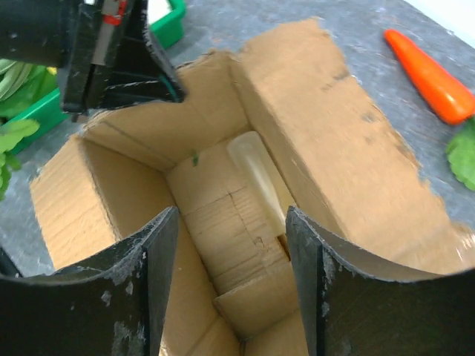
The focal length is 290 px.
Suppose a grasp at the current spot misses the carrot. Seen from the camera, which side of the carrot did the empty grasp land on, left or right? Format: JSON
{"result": "left"}

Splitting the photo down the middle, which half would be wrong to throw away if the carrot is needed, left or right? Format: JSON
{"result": "right"}

